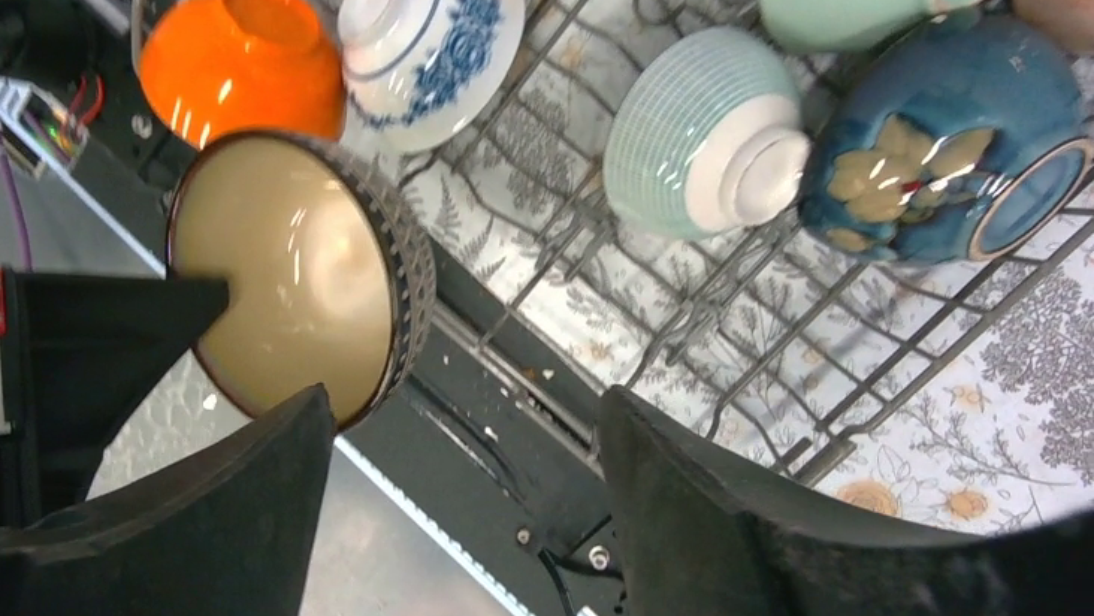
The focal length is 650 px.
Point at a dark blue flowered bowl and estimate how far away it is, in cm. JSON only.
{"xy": [951, 159], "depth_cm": 26.2}
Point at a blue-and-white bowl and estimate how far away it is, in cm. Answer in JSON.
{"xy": [431, 17], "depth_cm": 31.6}
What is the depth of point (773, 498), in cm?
8.0
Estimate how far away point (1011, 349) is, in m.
0.370
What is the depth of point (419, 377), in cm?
45.5
